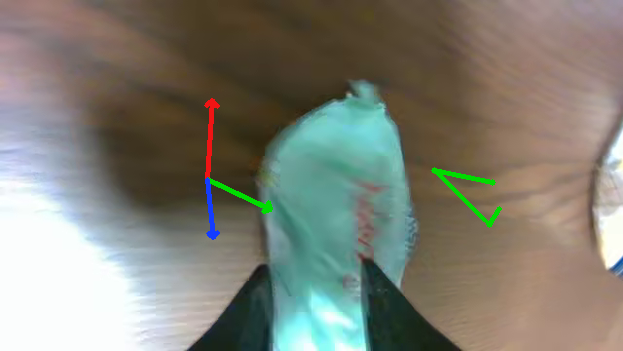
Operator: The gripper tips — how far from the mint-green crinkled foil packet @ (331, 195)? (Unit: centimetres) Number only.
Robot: 4
